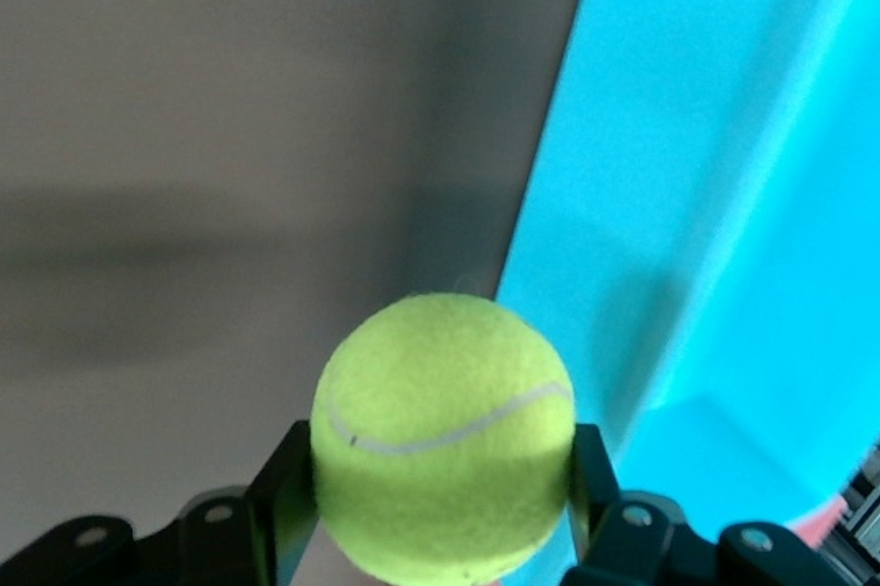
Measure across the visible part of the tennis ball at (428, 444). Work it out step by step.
Real size ≈ 5.7 cm
Edges: (313, 444), (570, 444)
Size in pixels = 570 − 313 = 257 px
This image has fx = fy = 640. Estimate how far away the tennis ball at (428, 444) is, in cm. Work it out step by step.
Depth = focal length × real size ÷ size in pixels = 640 × 5.7 ÷ 257 = 14.2 cm
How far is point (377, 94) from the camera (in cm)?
20.2
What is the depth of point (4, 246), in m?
0.168
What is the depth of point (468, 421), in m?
0.133
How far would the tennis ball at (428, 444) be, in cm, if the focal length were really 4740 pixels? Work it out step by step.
Depth = focal length × real size ÷ size in pixels = 4740 × 5.7 ÷ 257 = 105.1 cm
